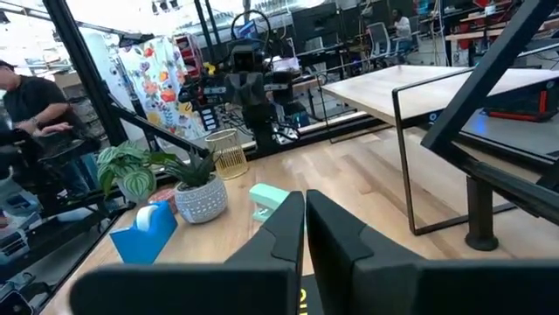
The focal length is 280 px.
Q1. Work out how far the surface at x=277, y=251 is from the surface at x=242, y=79.
A1. They're about 54.1 cm apart.

Q2. Could you tell me how far apart the surface at x=249, y=125 and the surface at x=361, y=202 really are?
A2. It's about 40.2 cm.

Q3. How far does the camera sit from the surface at x=277, y=251?
A3. Looks like 6.2 cm.

